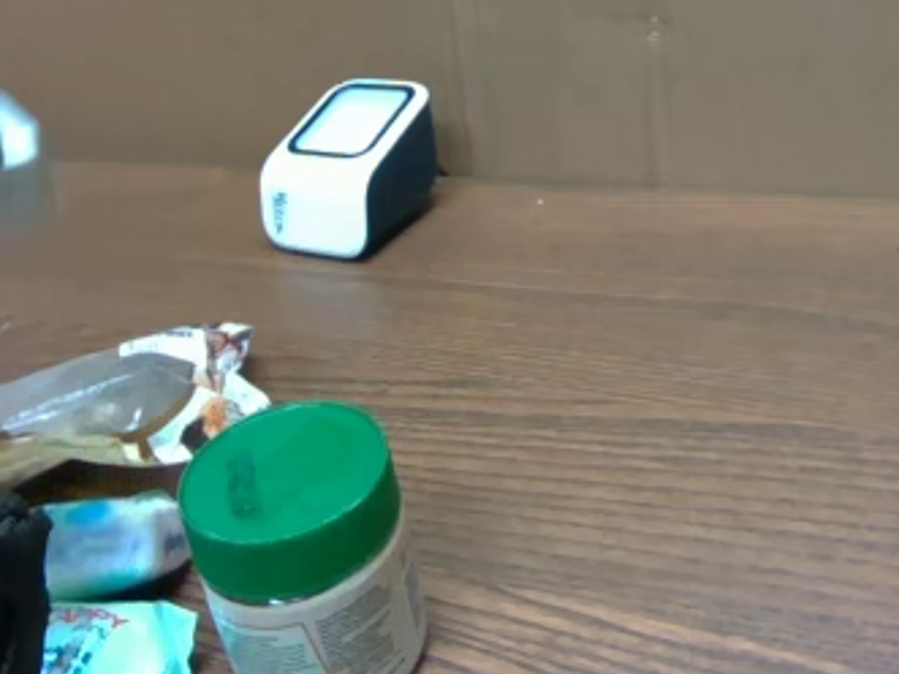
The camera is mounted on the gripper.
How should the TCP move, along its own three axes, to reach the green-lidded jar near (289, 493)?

2.6 in left; 4.4 in down; 5.3 in forward.

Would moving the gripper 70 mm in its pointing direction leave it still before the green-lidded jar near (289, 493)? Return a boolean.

True

